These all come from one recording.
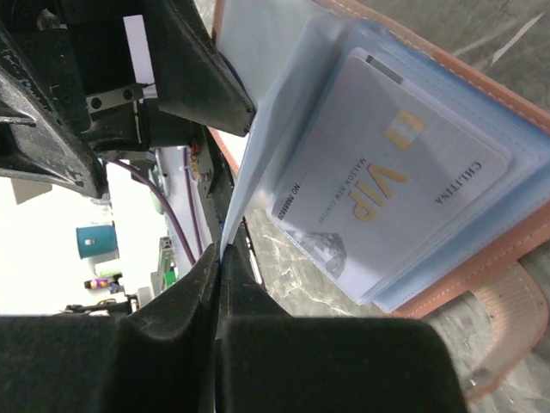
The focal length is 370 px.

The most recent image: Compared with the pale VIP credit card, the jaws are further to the left in the image.
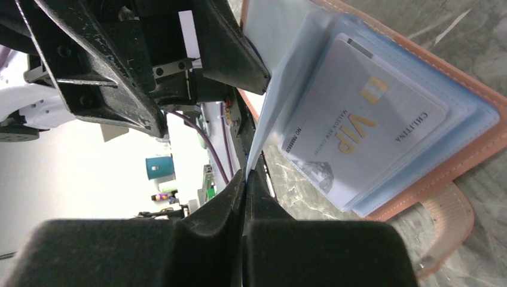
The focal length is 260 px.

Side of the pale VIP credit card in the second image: right.
